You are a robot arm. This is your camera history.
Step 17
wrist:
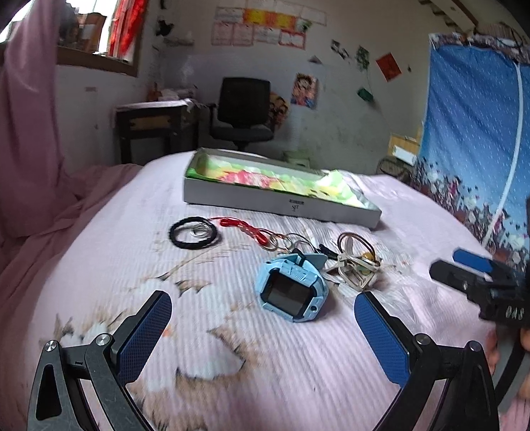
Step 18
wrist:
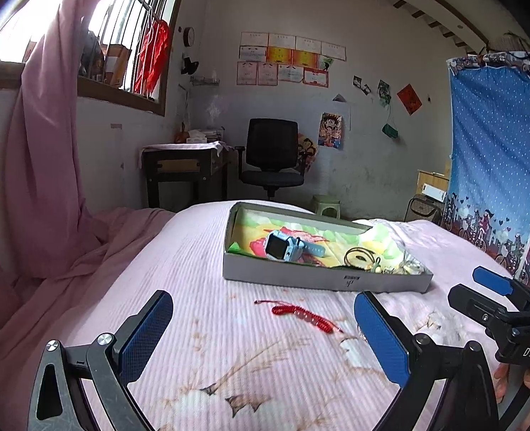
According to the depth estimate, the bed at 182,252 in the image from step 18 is 31.4 centimeters from the camera.
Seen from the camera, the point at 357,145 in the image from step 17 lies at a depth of 244.1 centimeters.
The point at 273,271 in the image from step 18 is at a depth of 25.5 centimeters.
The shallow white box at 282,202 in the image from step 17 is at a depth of 32.3 centimeters.
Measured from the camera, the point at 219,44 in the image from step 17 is 167.2 centimeters away.
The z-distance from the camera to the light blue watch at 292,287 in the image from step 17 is 15.6 centimeters.
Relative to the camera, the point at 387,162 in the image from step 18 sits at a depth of 227.2 centimeters.
